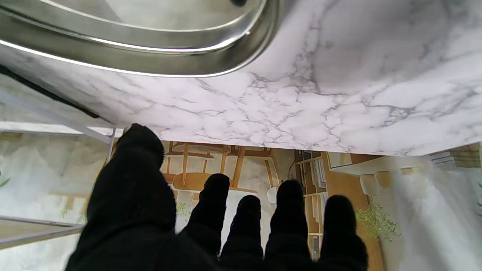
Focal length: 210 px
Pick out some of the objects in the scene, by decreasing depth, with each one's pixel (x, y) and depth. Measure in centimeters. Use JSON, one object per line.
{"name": "wooden bookshelf", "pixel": [308, 169], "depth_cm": 70.6}
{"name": "wooden chair", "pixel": [241, 152], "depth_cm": 68.9}
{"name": "wooden chair", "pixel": [186, 153], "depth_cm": 67.5}
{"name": "green potted plant", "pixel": [377, 223], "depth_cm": 67.0}
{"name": "white stool", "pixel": [272, 192], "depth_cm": 65.7}
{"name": "wooden chair", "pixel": [193, 182], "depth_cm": 65.3}
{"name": "green potted plant", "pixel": [183, 211], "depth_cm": 62.5}
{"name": "stainless steel sink", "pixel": [173, 38], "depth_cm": 14.7}

